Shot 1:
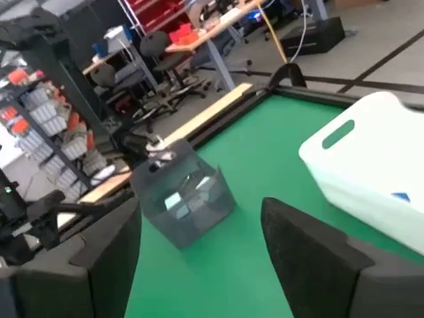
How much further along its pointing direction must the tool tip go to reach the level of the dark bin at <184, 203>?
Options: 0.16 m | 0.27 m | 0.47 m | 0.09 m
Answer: 0.27 m
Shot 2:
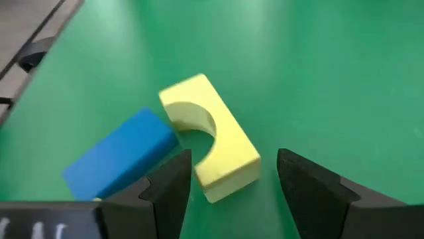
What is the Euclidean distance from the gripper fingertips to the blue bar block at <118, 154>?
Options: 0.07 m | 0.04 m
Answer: 0.07 m
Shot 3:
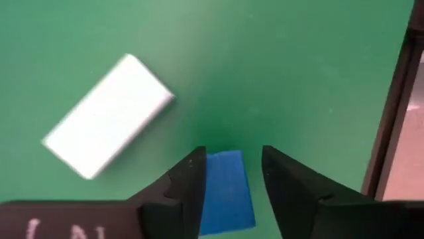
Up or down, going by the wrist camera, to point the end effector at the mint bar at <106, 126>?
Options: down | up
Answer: up
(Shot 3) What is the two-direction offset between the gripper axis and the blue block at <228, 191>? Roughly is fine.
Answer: Left 0.00 m / down 0.01 m.
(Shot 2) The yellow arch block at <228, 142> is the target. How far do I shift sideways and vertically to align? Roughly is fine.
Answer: Left 0.00 m / up 0.01 m.
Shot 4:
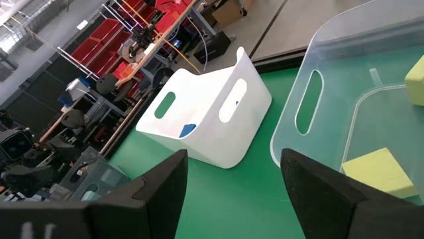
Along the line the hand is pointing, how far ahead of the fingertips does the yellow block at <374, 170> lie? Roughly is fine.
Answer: 0.02 m.
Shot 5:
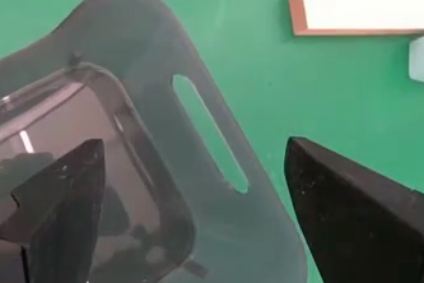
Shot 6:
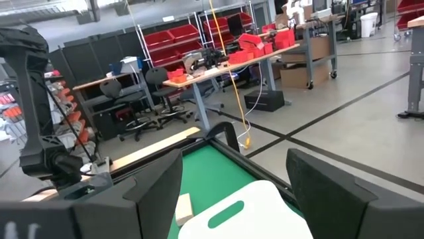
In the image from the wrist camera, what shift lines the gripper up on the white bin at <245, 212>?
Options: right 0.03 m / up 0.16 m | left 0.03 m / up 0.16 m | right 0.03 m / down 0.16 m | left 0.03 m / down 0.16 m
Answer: right 0.03 m / down 0.16 m
